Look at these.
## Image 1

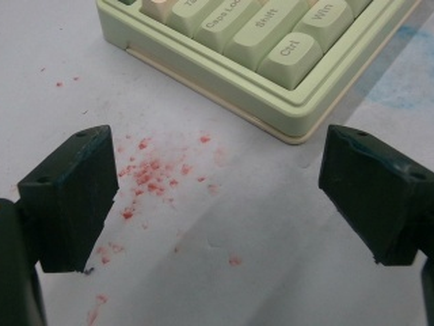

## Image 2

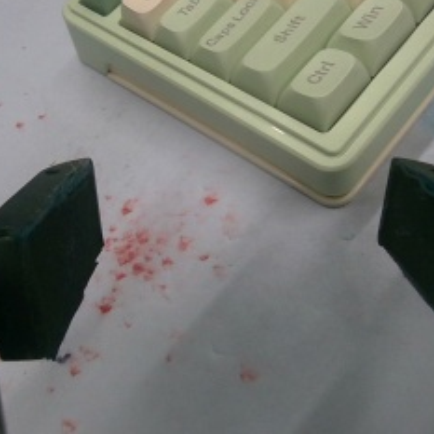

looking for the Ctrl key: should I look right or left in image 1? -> Right.
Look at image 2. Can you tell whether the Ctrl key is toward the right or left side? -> Right.
